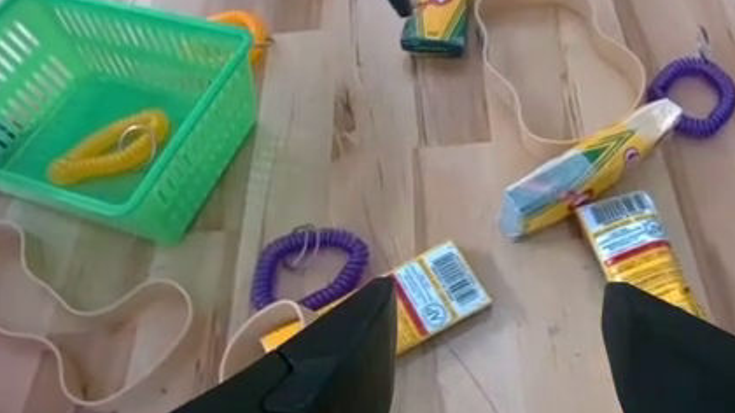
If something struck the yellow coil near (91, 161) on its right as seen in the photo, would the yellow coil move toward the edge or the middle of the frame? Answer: the edge
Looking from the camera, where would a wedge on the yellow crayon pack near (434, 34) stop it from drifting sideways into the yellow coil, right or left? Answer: left
